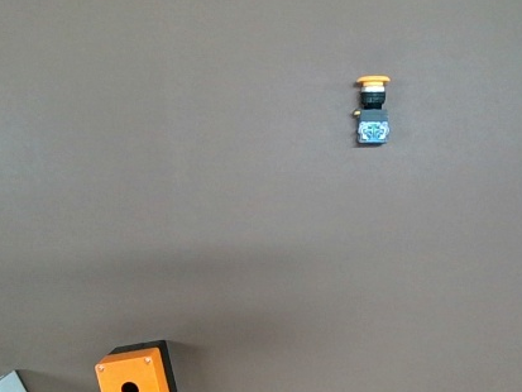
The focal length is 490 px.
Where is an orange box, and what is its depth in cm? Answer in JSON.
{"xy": [137, 378], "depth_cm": 59.2}
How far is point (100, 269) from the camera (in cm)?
63.7
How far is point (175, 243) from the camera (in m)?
0.63
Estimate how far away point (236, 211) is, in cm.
62.2
